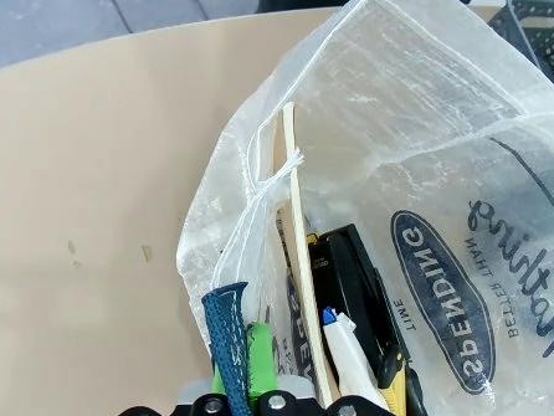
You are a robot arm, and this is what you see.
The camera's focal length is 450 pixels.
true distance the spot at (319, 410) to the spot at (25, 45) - 151.6 centimetres
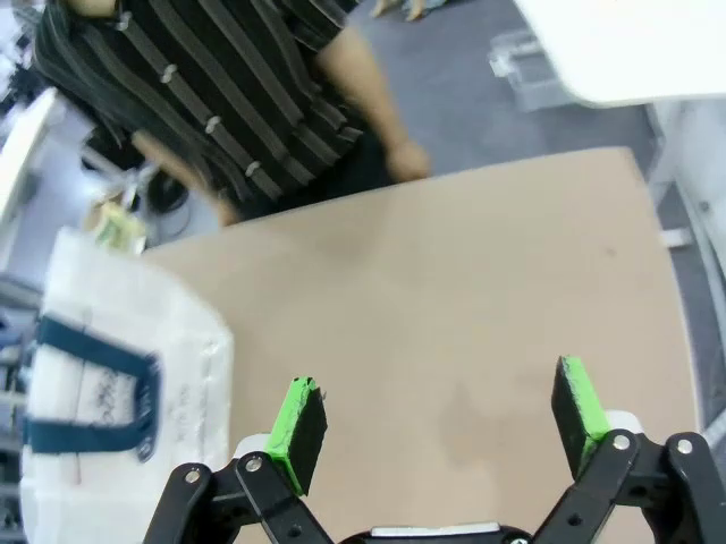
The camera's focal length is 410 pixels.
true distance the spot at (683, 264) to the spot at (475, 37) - 159.3 centimetres
